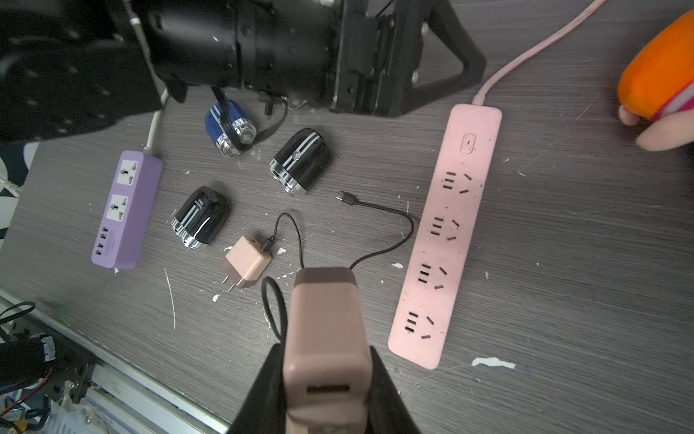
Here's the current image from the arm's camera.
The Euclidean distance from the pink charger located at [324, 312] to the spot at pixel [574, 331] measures 24.3 centimetres.
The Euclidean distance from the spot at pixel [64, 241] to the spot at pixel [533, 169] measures 69.7 centimetres.
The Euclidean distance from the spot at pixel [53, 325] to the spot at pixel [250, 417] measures 56.0 centimetres.
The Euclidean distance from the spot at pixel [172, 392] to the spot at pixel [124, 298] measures 15.2 centimetres.
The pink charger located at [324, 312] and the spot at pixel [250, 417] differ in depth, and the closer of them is the spot at pixel [250, 417].
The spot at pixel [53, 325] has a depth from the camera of 39.5 centimetres.
